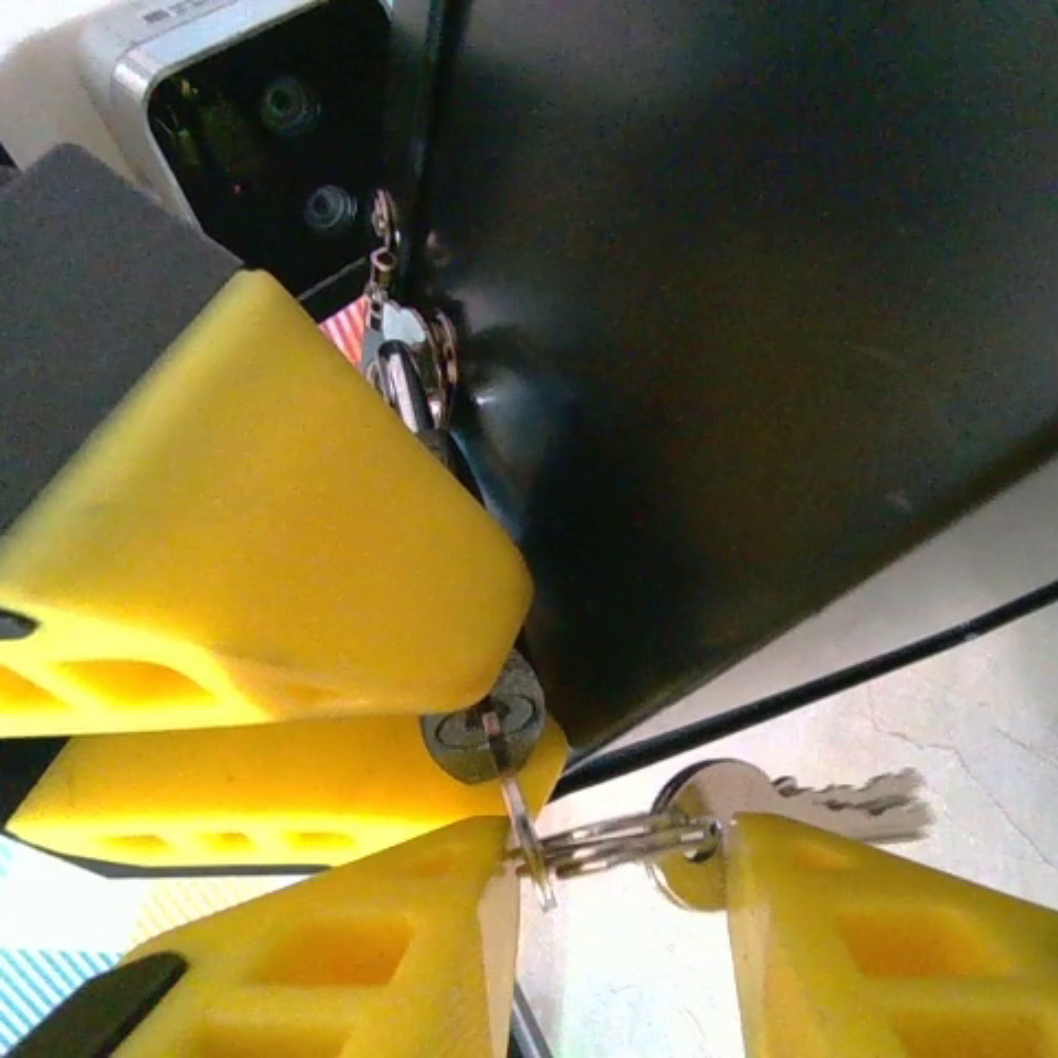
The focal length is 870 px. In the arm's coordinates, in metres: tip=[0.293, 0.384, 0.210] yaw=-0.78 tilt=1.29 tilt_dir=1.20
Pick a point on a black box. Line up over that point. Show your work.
Black box: pixel (838, 289)
Spot straight below the gripper: (620, 858)
Error right in the image ≈ 0.058 m
Error up in the image ≈ 0.017 m
Image right, in the arm's axes = (cos(yaw), sin(yaw)) = (cos(-0.78), sin(-0.78)) = (0.711, -0.703)
Image up, in the arm's axes = (-sin(yaw), cos(yaw)) = (0.703, 0.711)
Move = error right × image right + error up × image up = 0.058 × (0.711, -0.703) + 0.017 × (0.703, 0.711) = (0.053, -0.029) m
Target = tip + move = (0.293, 0.384) + (0.053, -0.029) = (0.346, 0.355) m
Distance to move = √(0.053² + (-0.029)²) = 0.060 m
Lined up already (within 0.02 m)? 0.060 ≥ 0.02, so no
